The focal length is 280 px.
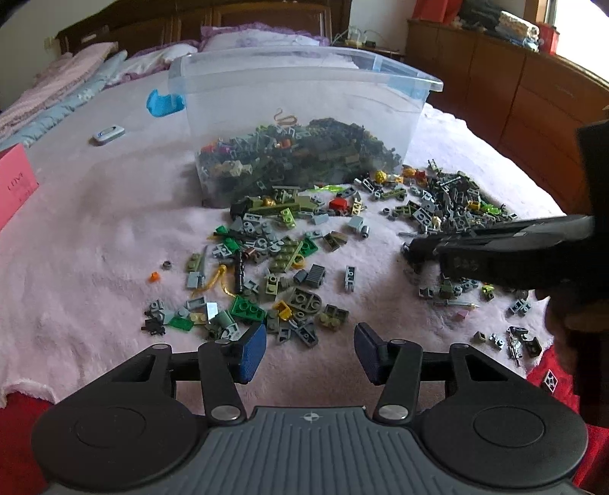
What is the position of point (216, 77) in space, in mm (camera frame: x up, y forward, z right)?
(136, 171, -70)

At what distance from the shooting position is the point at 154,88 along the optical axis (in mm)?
738

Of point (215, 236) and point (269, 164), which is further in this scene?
point (269, 164)

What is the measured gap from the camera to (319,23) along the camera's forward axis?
1.354 meters

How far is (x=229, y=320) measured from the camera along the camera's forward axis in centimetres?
18.3

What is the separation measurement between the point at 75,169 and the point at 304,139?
0.400 m

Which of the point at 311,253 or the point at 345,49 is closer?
the point at 311,253

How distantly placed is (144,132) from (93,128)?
265 mm

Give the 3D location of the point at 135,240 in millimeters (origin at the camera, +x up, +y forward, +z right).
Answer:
(19, 231, -165)

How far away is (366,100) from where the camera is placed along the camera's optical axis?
0.238 m

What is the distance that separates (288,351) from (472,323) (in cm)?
14.6

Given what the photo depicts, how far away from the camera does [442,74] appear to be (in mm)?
1353

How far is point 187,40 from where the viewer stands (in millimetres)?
1205

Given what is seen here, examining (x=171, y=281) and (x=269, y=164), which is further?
(x=269, y=164)

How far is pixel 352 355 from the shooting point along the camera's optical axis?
6.95 inches

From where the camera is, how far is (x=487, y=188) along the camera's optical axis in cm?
33.7

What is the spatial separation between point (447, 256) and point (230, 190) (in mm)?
204

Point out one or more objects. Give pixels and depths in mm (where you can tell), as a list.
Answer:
- pink blanket [95,228]: 240 mm
- loose bricks [272,287]: 199 mm
- clear bin [304,114]
